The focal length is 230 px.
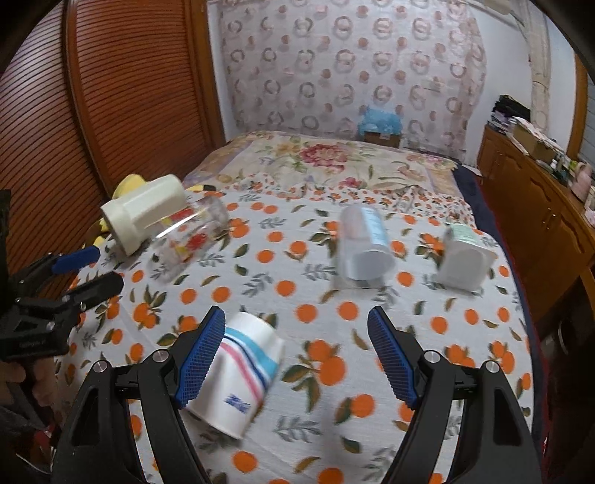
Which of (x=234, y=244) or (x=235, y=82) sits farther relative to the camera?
(x=235, y=82)

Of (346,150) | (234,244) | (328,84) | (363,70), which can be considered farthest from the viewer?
(328,84)

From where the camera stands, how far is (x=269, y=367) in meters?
0.156

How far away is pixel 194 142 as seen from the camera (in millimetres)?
1085

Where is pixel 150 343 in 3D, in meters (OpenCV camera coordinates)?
(-0.161, 0.101, 0.200)

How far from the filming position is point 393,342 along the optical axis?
0.264ft

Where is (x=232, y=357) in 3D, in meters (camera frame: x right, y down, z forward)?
(-0.043, 0.071, 0.139)

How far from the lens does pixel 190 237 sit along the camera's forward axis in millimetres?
259

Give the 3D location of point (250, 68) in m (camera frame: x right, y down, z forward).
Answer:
(-0.415, -1.659, 1.563)

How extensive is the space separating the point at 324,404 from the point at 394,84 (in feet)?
6.852

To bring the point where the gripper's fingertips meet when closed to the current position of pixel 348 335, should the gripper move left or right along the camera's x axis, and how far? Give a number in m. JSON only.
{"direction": "right", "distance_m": 0.048}

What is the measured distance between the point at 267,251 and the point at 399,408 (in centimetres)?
23.0

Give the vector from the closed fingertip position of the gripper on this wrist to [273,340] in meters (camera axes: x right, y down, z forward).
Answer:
(-0.019, 0.031, 0.036)

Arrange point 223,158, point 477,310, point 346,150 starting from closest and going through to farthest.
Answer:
point 477,310, point 223,158, point 346,150

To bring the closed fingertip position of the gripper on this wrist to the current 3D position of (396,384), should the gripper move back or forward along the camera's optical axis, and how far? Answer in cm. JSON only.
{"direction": "back", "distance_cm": 6.1}

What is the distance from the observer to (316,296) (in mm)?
237

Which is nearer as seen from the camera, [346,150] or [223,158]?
[223,158]

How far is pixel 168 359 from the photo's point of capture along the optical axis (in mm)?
67

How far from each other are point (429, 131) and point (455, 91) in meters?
0.474

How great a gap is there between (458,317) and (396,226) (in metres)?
0.157

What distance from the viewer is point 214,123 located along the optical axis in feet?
4.310

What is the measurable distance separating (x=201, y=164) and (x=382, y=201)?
2.768 ft

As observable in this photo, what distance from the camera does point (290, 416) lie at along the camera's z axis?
0.505ft

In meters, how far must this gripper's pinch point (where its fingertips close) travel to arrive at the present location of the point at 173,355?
0.075

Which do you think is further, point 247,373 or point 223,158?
point 223,158

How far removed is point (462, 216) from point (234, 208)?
2.717 ft

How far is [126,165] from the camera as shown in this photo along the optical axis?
0.711m
